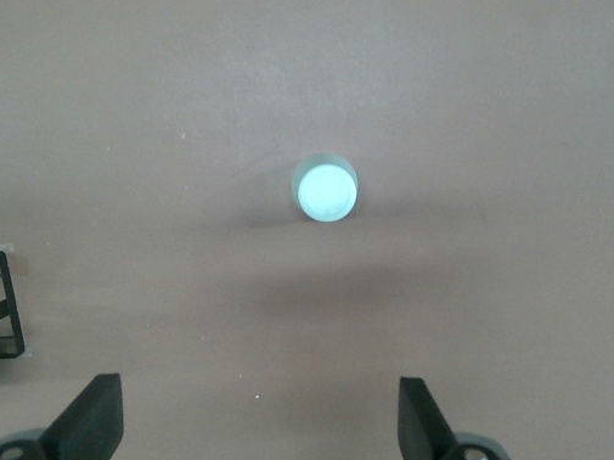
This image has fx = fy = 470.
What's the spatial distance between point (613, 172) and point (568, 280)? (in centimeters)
13.2 cm
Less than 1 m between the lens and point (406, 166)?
yes
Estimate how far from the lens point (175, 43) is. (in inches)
19.9 in
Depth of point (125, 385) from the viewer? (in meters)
0.579 m
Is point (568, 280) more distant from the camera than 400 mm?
yes
